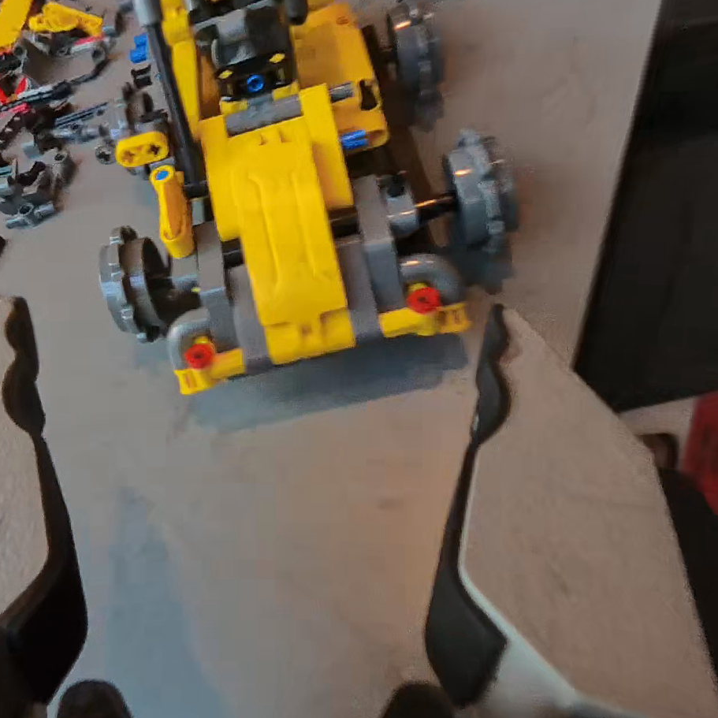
How far is the spot at [602, 485] from where the picture was taken? -> 9.0 centimeters
How far is the spot at [284, 417] from where the picture was taken? -> 19.7 centimeters
How far is the spot at [355, 631] from where the picture was taken? -> 16.4 centimeters
